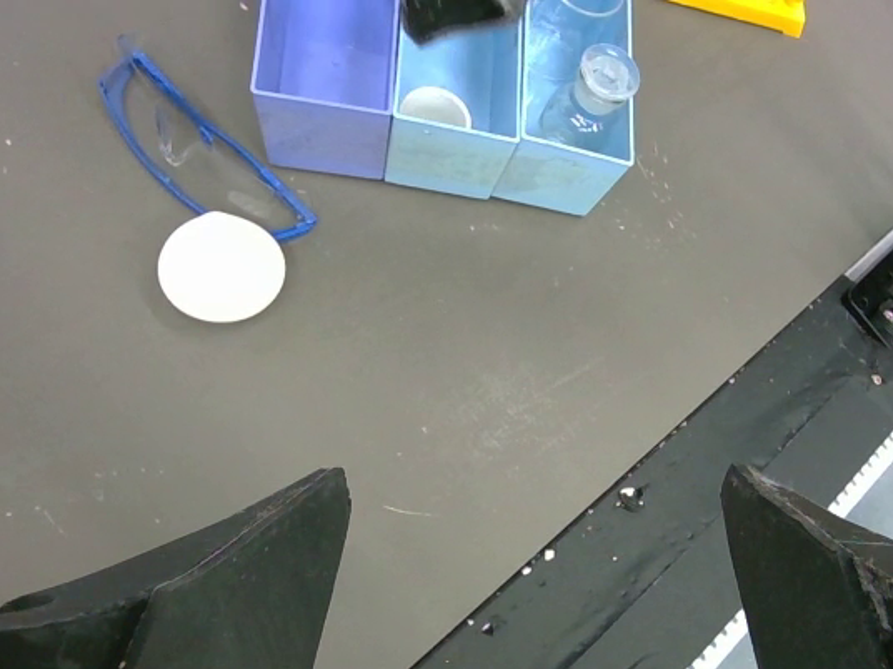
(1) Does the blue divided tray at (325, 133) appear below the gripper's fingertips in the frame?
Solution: No.
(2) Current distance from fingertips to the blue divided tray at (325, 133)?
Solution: 31.1 cm.
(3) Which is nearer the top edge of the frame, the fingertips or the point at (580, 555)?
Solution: The fingertips.
